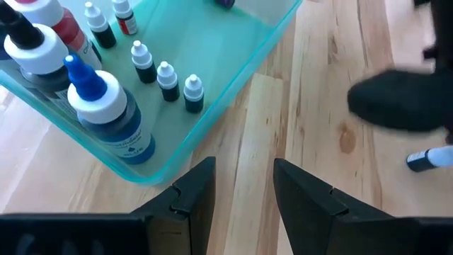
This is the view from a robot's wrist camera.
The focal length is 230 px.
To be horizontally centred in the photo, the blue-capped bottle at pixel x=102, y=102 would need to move right.
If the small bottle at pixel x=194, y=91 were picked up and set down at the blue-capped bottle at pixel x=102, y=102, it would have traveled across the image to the left.
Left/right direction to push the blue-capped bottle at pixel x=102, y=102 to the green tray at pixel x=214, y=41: right.
